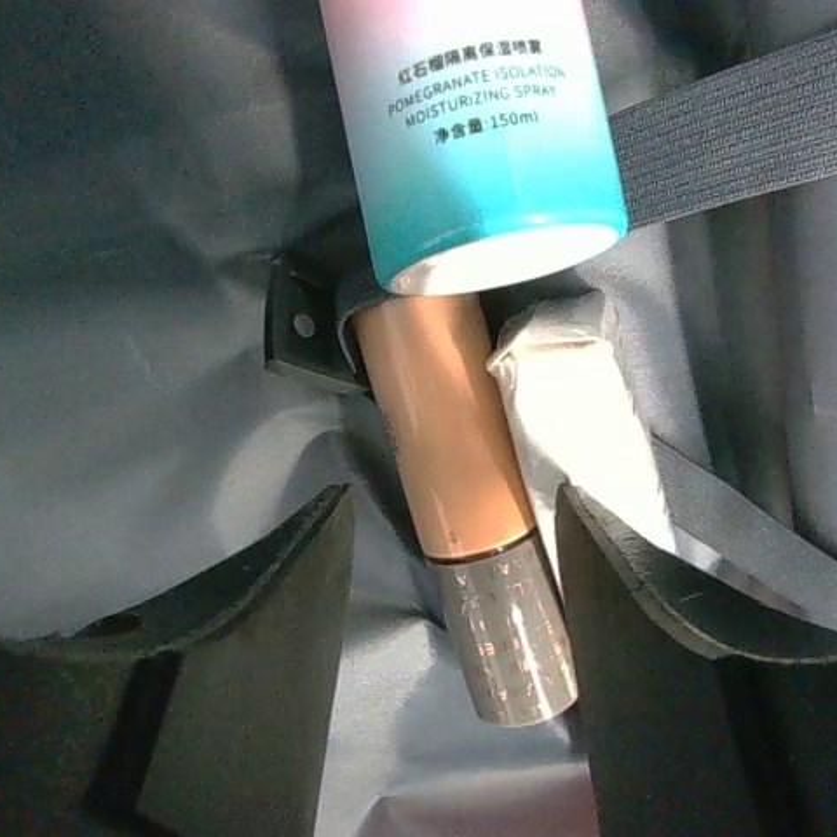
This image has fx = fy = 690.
Q1. If you tore the picture into two strips with a vertical tear separating the copper-brown tube at <452, 455> from the white packet at <585, 412>, which strip would the copper-brown tube at <452, 455> be on, the left or right strip?
A1. left

Q2. In a frame centered on the white packet at <585, 412> with image x pointing right, is the x coordinate of the copper-brown tube at <452, 455> negative or positive?
A2. negative

